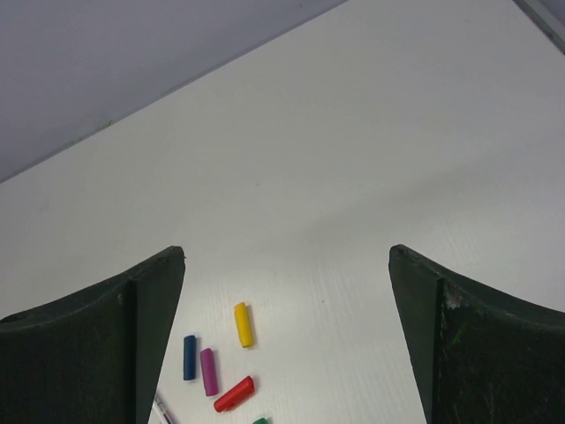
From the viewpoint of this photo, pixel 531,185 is 0.29 m away.
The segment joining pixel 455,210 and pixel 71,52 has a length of 0.57 m.
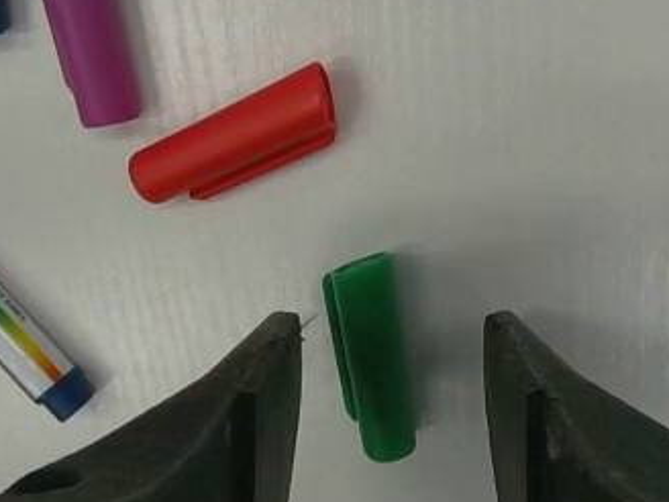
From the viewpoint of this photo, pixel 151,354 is 0.17 m away.
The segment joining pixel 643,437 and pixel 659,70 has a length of 0.07 m.
